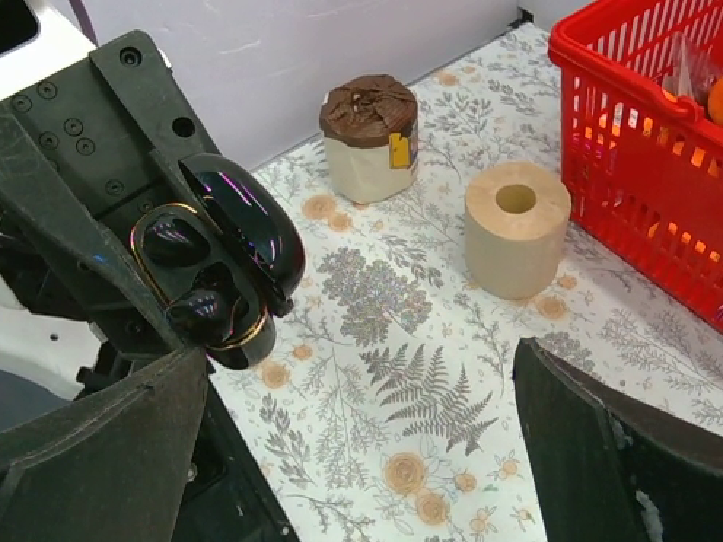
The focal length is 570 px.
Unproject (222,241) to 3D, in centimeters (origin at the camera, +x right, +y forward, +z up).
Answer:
(-4.0, 16.5, 0.9)

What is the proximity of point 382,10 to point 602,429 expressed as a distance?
2.739ft

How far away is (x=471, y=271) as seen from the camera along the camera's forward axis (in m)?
0.648

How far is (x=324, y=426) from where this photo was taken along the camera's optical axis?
58.0 cm

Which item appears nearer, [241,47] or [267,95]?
[241,47]

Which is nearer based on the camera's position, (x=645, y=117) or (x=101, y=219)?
(x=101, y=219)

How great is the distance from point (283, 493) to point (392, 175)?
0.389 meters

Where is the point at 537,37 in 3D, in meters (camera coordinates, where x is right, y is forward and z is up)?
(0.278, 0.908, 0.370)

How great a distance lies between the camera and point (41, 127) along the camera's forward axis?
8.19 inches

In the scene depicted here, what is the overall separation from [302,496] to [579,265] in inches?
15.37

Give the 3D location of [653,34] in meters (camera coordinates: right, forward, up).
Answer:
(0.305, 0.596, 0.247)

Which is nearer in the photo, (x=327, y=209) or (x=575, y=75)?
(x=575, y=75)

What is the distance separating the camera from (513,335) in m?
0.608

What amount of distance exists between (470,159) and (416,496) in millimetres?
444

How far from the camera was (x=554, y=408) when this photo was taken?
0.117 metres

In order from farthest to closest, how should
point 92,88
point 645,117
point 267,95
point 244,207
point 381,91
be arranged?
point 267,95 > point 381,91 > point 645,117 > point 92,88 > point 244,207

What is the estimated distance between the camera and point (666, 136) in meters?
0.479

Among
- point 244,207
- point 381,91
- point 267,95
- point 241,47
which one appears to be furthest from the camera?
point 267,95

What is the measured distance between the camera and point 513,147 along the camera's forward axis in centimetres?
77.2

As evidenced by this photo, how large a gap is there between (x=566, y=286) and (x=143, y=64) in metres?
0.534

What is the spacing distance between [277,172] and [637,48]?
46.8cm

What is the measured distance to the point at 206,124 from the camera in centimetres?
78.8

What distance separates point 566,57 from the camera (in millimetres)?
506
